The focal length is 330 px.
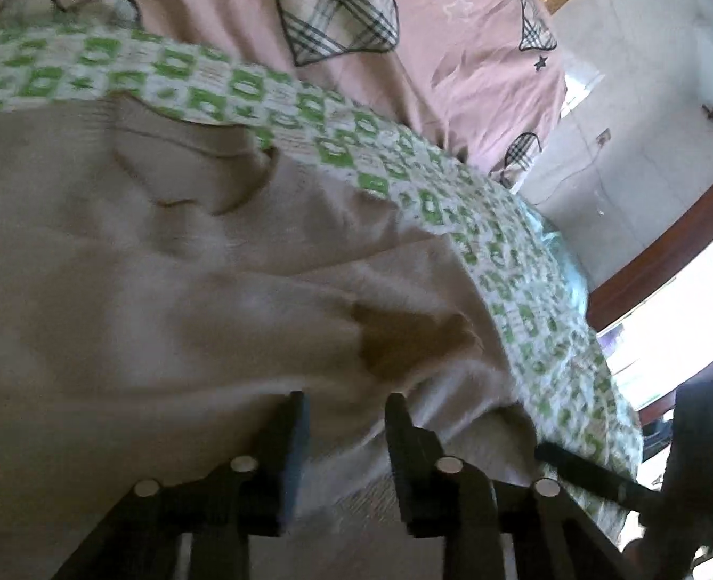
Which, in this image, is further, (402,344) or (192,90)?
(192,90)

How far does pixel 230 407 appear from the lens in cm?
12.4

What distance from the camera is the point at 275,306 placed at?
17.3cm

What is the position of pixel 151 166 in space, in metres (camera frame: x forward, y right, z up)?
(0.169, -0.128, 0.081)

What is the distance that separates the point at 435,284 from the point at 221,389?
0.619 feet

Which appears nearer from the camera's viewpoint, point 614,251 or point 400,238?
point 400,238

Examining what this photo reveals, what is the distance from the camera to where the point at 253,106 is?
0.279 m

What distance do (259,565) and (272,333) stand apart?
113 mm

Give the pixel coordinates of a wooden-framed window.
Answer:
(699,290)

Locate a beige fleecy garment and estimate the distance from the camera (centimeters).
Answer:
[139,290], 12.8 centimeters

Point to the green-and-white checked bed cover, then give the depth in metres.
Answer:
(363, 135), 0.376 metres

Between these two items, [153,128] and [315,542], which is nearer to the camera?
[315,542]

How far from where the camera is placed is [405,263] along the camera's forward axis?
26.2 centimetres

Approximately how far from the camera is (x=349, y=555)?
120mm

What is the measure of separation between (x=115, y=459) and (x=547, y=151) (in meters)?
1.367

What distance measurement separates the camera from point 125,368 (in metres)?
0.105

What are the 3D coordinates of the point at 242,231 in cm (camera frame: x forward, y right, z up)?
(20.1, -7.3, 3.9)

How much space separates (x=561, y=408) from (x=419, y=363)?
0.796 ft

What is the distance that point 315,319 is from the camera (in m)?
0.185

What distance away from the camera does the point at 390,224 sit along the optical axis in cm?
27.8
